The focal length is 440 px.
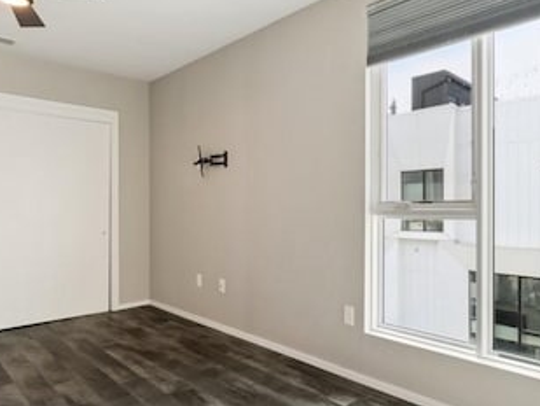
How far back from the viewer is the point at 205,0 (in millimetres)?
3204

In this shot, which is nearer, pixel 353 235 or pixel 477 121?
pixel 477 121

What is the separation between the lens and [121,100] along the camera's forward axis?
17.0ft

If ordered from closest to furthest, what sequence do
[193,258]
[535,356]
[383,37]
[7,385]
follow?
[535,356]
[383,37]
[7,385]
[193,258]

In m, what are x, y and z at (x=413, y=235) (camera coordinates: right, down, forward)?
(0.91, 0.20, 2.66)

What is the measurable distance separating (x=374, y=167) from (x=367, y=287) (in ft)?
2.53

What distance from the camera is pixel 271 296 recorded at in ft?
11.6

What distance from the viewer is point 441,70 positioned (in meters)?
2.46

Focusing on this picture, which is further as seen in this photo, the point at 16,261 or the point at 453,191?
the point at 16,261

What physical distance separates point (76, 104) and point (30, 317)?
6.96 feet

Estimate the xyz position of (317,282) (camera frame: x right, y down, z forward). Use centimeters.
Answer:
(36, 56, 312)

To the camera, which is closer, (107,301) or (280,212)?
(280,212)

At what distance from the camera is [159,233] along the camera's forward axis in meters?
5.16

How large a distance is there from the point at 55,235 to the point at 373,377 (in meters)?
3.49

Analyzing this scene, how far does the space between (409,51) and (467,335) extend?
5.43 ft

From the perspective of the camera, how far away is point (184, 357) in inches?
137

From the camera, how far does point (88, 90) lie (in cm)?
495

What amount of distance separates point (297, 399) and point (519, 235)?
1565 mm

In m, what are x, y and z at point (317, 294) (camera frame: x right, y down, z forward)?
(0.36, 0.65, 3.12)

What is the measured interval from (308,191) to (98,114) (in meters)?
2.86

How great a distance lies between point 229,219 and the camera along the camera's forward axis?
404 centimetres

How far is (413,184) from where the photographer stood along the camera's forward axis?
8.53 ft

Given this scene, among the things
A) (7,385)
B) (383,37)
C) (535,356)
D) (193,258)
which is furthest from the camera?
(193,258)
